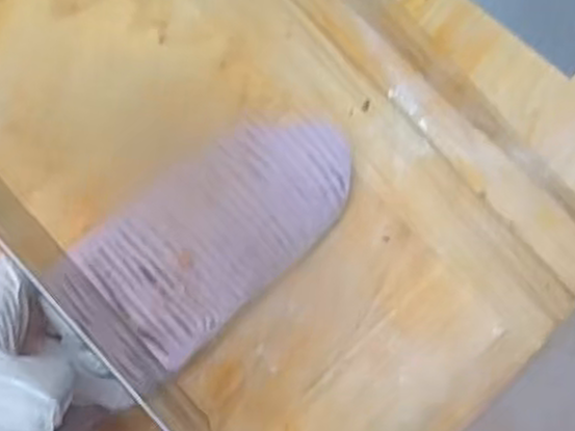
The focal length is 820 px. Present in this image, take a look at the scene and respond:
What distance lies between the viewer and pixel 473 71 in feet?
1.493

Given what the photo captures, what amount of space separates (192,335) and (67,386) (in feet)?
0.271

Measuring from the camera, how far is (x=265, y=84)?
17.12 inches

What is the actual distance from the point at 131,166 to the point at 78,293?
0.073 m

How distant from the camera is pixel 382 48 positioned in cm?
44.7

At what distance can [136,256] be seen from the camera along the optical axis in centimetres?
40.6

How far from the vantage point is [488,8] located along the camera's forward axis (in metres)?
0.456

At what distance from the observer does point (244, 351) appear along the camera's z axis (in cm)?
44.1

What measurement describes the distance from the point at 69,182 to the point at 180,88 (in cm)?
7.5

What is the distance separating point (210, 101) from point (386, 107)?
9.5 cm

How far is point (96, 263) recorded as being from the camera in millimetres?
404

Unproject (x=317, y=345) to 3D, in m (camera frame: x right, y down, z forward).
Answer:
(0.016, 0.069, 0.446)

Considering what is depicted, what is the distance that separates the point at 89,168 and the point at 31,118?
0.127ft

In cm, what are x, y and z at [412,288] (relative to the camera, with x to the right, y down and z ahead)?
(6.8, 3.9, 45.2)

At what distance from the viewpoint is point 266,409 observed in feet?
1.444

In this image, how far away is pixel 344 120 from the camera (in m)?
0.442

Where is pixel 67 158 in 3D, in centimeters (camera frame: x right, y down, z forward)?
(-11.4, -3.0, 42.4)
